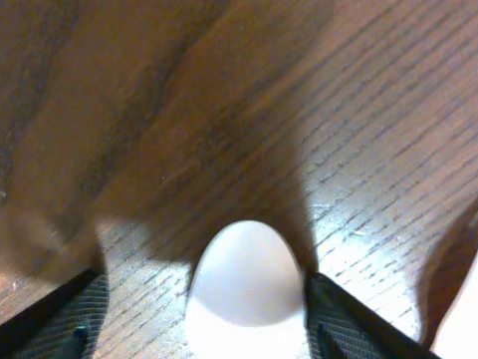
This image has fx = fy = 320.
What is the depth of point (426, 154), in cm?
8.2
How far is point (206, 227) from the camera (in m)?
0.09
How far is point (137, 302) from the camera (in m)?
0.10
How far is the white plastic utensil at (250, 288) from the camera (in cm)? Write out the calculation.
Actual size: about 3.3 cm
Opposite edges: (191, 290), (302, 288)
Size in pixels = sqrt((302 - 191)^2 + (290 - 288)^2) = 111 px
Distance from the camera = focal length * actual size / size in pixels = 320 * 3.3 / 111 = 9.5 cm
